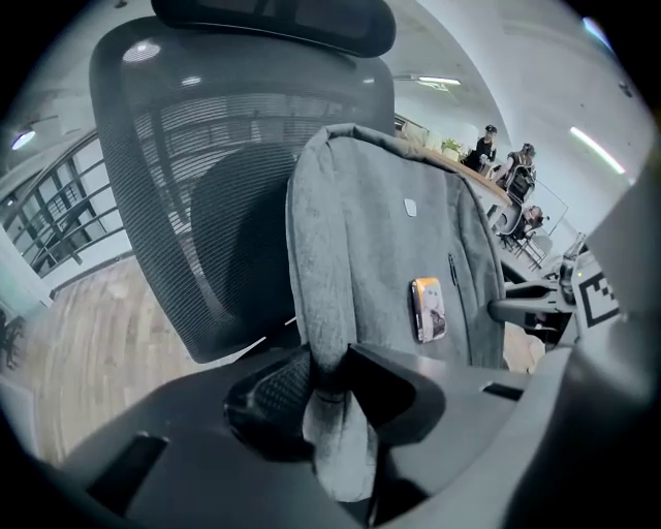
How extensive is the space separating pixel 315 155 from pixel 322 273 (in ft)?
0.311

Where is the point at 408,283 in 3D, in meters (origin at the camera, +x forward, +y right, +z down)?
(0.155, 0.084, 0.018)

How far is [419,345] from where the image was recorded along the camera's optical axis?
139 mm

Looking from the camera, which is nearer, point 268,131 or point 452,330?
point 268,131

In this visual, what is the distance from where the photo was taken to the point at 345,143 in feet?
0.431

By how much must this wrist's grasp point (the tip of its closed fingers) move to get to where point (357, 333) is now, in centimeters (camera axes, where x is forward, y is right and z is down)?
(1.4, 1.6, 0.3)

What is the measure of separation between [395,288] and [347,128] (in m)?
0.168

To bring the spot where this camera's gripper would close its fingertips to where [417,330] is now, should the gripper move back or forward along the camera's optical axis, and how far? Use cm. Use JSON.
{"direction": "forward", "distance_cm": 3.1}

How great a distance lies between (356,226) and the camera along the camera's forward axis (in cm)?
13.6

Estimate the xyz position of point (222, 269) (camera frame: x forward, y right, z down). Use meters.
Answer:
(0.144, -0.111, 0.003)

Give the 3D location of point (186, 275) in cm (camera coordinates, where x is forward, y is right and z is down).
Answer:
(12.2, -14.0, 0.9)

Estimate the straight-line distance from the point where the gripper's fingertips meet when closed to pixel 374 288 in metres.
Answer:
0.053

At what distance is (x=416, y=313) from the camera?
0.477ft

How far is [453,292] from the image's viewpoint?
175 millimetres

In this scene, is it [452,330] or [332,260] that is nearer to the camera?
[332,260]

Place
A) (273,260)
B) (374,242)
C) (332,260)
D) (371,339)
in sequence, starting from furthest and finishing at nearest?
(273,260) → (374,242) → (371,339) → (332,260)

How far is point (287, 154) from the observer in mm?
156

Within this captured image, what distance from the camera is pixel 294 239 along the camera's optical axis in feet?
0.327

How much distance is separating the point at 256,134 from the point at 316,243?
0.150 meters

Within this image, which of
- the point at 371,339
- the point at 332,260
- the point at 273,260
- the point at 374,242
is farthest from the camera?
the point at 273,260

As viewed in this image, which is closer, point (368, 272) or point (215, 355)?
point (368, 272)

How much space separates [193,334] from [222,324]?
3.6 cm

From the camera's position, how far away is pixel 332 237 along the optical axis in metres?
0.108

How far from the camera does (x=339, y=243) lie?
0.115 metres

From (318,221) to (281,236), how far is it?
0.086 m

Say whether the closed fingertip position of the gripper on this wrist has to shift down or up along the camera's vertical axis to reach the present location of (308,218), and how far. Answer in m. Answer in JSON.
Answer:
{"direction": "up", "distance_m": 0.086}

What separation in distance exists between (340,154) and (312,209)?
79 millimetres
